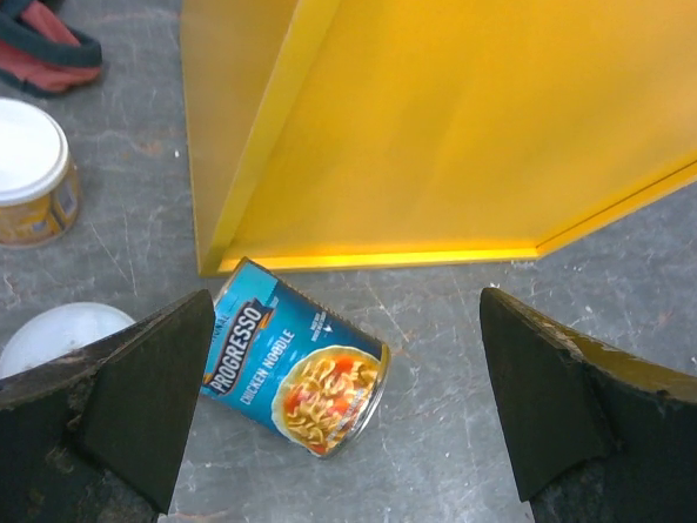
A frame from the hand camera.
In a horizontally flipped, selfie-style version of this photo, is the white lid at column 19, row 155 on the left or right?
right
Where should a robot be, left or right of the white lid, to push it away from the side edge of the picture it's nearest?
left
